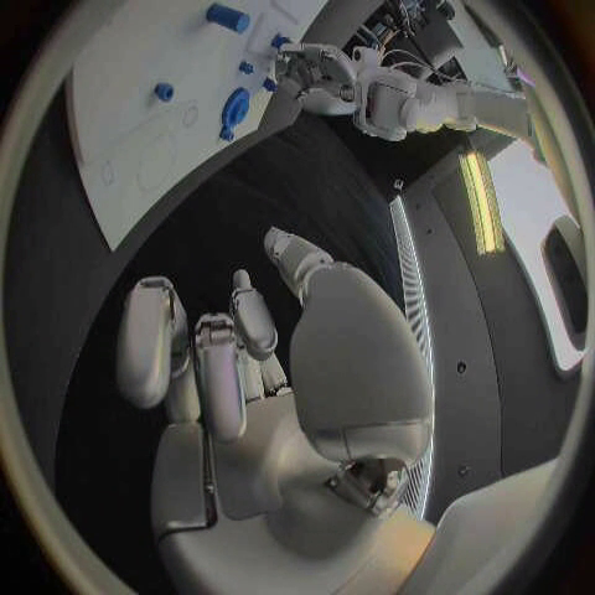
Q1. Estimate the real-world distance between the spot at pixel (182, 171) and the spot at pixel (418, 169).
A1. About 3442 mm apart.

Q2. Which is farther from the spot the photo was taken from, the spot at pixel (394, 185) or the spot at pixel (171, 161)?
A2. The spot at pixel (394, 185) is more distant.

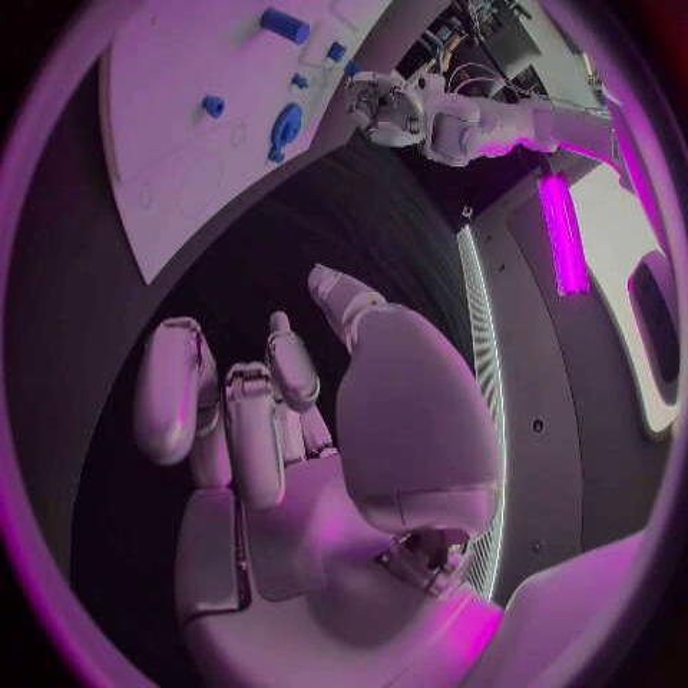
Q3. Estimate the real-world distance between the spot at pixel (214, 189) and the spot at pixel (255, 156).
A3. About 78 mm apart.

Q4. Which is farther from the spot the photo was taken from, the spot at pixel (227, 164) or the spot at pixel (230, 179)?
A4. The spot at pixel (230, 179) is more distant.

